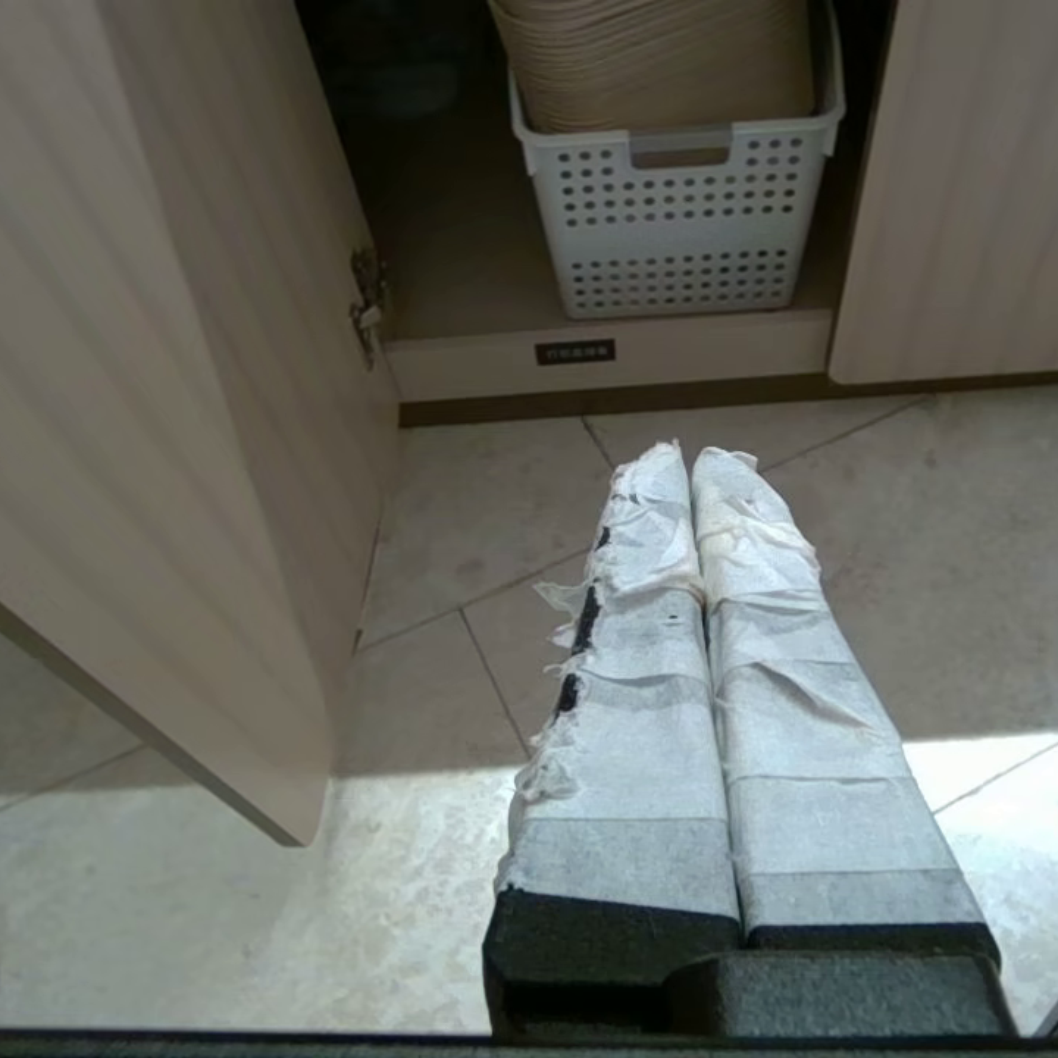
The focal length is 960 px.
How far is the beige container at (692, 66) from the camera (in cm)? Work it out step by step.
Physical size ≈ 23.8 cm
Edges: (512, 66), (810, 66)
Size in the image = 810 − 512 = 298 px
Depth = focal length × physical size / size in the image = 960 × 23.8 / 298 = 76.7 cm
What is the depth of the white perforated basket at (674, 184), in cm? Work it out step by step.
Physical size ≈ 23.8 cm
Edges: (541, 214), (832, 149)
Size in the image = √((832 − 541)² + (214 − 149)²) = 298 px
Depth = focal length × physical size / size in the image = 960 × 23.8 / 298 = 76.7 cm
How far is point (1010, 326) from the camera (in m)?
0.819
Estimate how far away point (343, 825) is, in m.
0.734
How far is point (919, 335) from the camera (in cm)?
82.2
